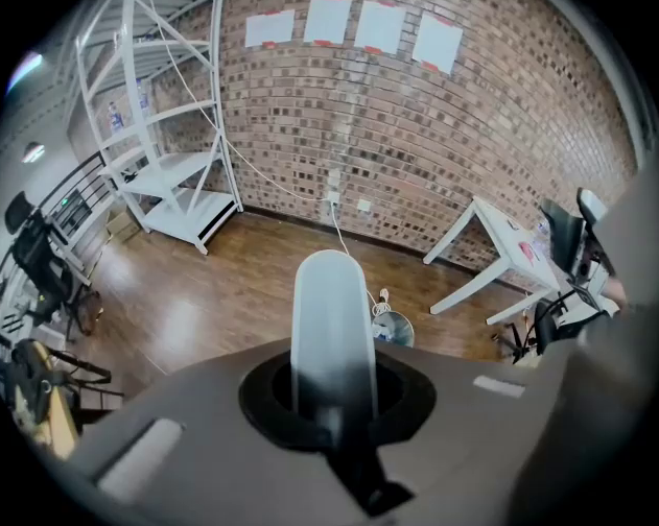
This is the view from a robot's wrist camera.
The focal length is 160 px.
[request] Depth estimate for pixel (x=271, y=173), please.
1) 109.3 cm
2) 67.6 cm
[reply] 1
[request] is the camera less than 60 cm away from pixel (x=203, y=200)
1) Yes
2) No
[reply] 2
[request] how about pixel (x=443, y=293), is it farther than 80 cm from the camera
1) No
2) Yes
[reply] 2
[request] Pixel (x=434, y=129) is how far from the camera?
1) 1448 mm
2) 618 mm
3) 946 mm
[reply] 2
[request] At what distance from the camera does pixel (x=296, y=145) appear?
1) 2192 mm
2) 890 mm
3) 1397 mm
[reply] 2
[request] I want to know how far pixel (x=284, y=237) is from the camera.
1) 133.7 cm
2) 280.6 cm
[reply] 1
